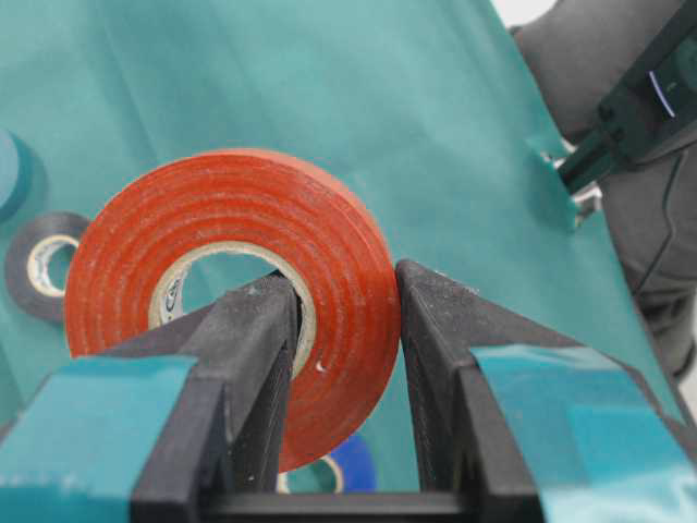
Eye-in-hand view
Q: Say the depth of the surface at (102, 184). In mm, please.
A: Approximately 452 millimetres
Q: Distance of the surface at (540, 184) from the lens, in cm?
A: Approximately 43.7 centimetres
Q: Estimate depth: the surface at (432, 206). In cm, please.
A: Approximately 44.0 centimetres
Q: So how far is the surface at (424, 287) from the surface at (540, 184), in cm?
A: Approximately 32.3 centimetres
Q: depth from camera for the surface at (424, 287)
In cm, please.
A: Approximately 13.8 centimetres
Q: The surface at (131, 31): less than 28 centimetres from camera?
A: No
